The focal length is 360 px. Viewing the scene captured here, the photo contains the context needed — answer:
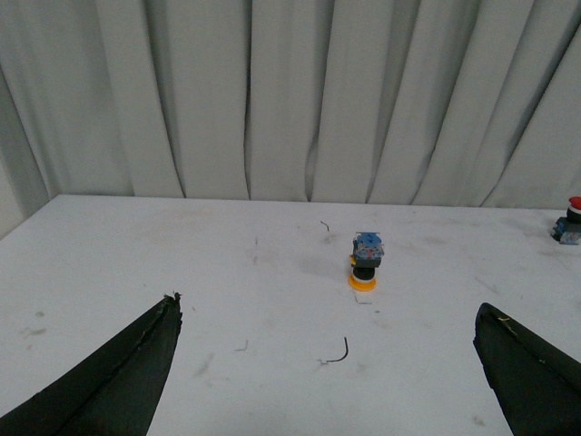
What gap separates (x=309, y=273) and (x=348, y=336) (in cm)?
12.0

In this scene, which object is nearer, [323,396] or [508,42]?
[323,396]

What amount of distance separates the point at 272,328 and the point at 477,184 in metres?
0.48

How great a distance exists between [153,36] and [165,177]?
23.6 cm

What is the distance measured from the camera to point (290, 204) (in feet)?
2.26

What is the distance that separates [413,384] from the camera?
14.57 inches

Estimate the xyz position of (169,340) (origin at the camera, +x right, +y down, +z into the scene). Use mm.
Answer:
(-31, 30, 93)

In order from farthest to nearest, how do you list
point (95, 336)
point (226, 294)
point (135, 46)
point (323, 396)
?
point (135, 46), point (226, 294), point (95, 336), point (323, 396)

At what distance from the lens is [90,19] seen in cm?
51.4

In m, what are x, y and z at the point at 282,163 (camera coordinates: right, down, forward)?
(-0.015, -0.107, 0.643)

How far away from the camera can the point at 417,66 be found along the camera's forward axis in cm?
53.8

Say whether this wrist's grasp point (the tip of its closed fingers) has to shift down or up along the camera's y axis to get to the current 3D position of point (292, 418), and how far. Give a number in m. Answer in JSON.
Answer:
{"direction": "down", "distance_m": 0.160}

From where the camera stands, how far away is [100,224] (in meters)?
0.61

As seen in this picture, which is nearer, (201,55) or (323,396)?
(323,396)

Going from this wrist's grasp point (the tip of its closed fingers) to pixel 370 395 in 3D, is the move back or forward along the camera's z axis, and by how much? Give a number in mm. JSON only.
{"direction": "forward", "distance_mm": 257}

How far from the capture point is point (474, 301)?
1.584 ft

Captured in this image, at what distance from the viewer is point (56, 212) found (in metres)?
0.64

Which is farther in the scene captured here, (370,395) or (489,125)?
(489,125)

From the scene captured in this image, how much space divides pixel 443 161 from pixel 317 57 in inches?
11.13

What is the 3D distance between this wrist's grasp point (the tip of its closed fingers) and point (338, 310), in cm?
37.2

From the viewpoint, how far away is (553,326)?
449mm

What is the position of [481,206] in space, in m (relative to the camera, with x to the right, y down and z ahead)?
(0.373, -0.033, 0.705)

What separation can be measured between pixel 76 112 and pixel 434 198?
0.65 m

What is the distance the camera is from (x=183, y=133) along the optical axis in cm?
61.0

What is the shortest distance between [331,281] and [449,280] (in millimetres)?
172

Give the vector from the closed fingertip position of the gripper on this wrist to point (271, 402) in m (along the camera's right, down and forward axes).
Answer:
(-0.027, 0.152, 0.246)

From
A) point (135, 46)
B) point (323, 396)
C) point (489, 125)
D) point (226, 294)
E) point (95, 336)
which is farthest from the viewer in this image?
point (489, 125)
